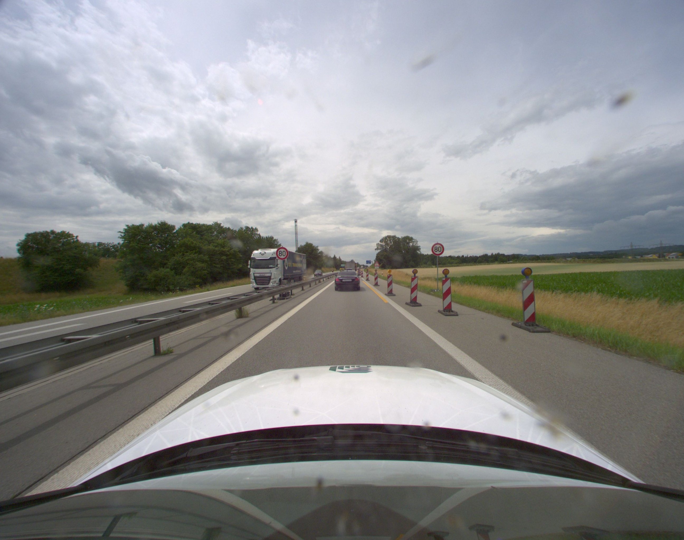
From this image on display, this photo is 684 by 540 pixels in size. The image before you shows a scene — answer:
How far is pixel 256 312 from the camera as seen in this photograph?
10301mm

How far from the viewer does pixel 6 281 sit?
162 ft

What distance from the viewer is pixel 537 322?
645cm

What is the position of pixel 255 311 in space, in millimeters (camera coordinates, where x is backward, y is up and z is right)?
(-10638, -1773, -3800)

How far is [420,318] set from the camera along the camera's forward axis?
766cm

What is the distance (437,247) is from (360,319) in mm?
9048

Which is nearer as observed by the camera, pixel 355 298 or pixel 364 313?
pixel 364 313

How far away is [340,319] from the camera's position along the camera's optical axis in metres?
7.67

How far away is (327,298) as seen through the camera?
13.7 metres

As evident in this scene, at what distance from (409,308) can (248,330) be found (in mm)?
5814

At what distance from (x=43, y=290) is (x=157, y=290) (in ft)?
70.6

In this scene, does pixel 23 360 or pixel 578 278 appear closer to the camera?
pixel 23 360

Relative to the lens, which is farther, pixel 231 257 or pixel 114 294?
pixel 231 257

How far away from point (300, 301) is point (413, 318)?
632cm

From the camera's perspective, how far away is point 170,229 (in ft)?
192

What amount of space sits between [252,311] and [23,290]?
69.3 m

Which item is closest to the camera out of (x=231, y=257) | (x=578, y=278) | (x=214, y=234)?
(x=578, y=278)

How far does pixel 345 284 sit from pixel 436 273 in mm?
65118

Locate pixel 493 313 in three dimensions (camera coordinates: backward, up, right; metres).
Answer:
(-8.33, -1.45, 4.78)

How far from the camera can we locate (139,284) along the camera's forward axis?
50.3 metres

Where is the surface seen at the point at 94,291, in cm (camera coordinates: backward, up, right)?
(-5207, -458, -5142)

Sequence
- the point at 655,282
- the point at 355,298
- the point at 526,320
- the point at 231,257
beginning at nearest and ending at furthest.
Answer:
the point at 526,320
the point at 355,298
the point at 655,282
the point at 231,257

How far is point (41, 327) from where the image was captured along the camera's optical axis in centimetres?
887
